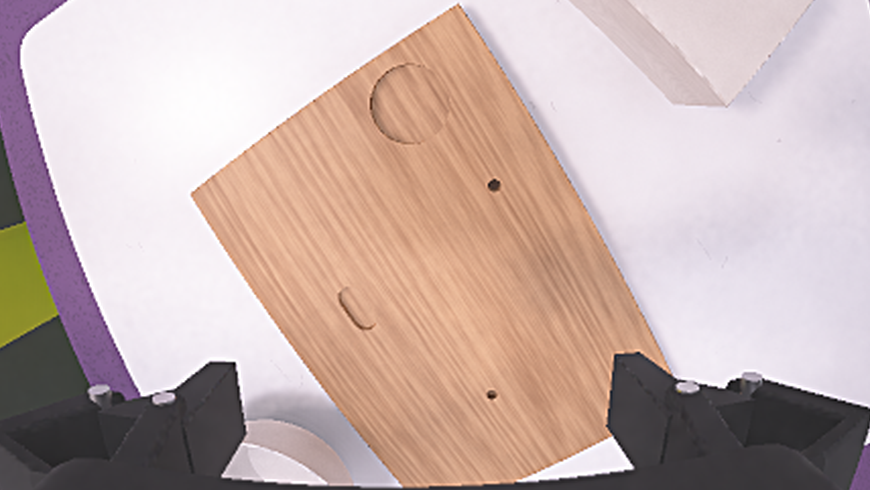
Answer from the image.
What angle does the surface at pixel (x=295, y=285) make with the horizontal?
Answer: 0 deg.
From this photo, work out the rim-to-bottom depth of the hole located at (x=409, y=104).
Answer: 0.4 centimeters.
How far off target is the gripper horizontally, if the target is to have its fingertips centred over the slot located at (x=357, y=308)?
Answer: 4.5 centimeters.
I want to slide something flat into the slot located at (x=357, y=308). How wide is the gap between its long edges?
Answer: 1.1 centimeters.
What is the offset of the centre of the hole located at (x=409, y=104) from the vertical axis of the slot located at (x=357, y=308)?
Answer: 8.9 centimeters.
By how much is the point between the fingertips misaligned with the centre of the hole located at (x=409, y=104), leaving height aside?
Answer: 6.7 centimeters.
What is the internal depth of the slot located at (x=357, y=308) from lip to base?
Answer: 0.4 centimeters.
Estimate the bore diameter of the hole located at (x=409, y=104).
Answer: 3.1 centimeters.
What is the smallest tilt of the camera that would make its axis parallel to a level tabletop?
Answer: 74 deg.
